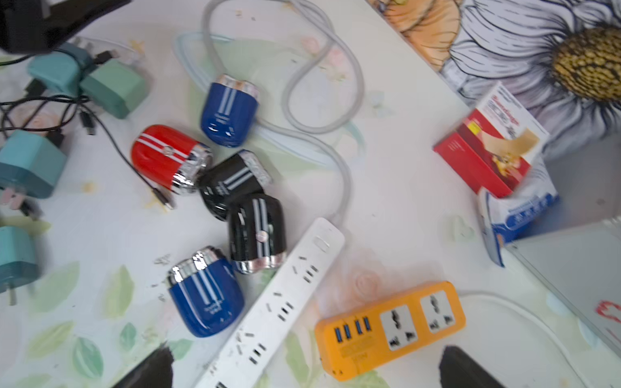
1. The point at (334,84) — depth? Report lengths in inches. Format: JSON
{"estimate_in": 15.1}
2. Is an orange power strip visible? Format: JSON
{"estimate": true}
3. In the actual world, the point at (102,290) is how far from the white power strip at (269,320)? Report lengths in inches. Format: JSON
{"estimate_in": 6.1}
